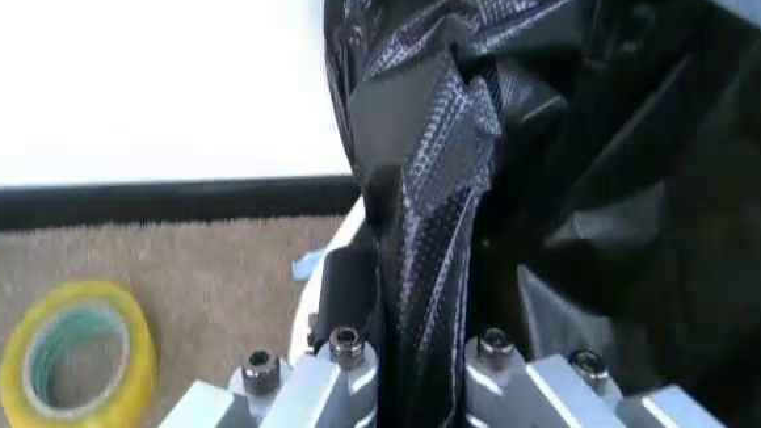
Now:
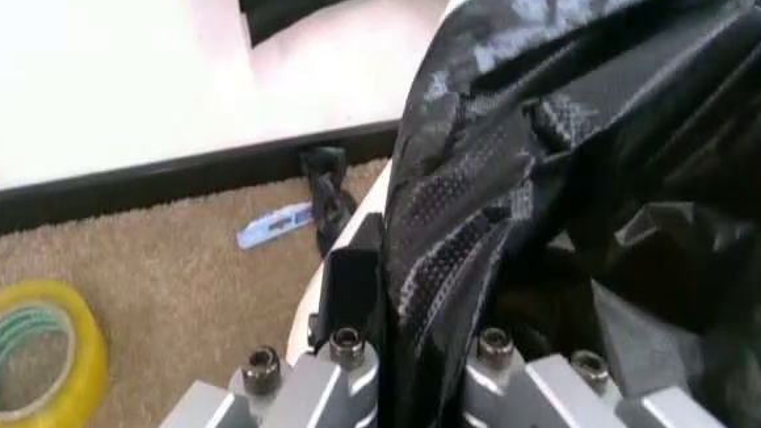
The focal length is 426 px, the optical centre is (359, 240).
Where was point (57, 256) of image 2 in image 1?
[118, 257]
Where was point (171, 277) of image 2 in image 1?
[224, 297]
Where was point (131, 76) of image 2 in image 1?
[211, 96]
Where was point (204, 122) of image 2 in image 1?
[272, 148]
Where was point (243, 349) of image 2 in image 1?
hidden
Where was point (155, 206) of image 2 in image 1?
[215, 222]
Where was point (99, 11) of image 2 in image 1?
[189, 31]
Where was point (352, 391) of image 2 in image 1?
on the gripper
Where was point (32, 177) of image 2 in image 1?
[104, 178]
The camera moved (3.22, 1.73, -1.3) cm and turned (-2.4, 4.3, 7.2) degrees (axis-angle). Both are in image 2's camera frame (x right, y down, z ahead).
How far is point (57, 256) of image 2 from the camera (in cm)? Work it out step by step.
In image 1: (118, 257)
Lens distortion: small
With the camera's turn undone = (118, 257) rotated by (2.4, -4.3, -7.2) degrees = (78, 273)
Parallax in x = 78 − 57 = 21 px
Pixels from centre = 78 − 359 = -281 px
Depth = (focal length × move right − pixels from centre × move ahead) ÷ parallax = (426 × 3.22 − (-281) × (-1.3)) ÷ 21 = (1371.72 − 365.3) ÷ 21 = 1006.42 ÷ 21 = 47.9 cm
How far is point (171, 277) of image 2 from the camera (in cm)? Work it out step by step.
In image 1: (224, 297)
Lens distortion: small, but non-square pixels can throw off triangulation
Depth by eye ≈ 48.5 cm
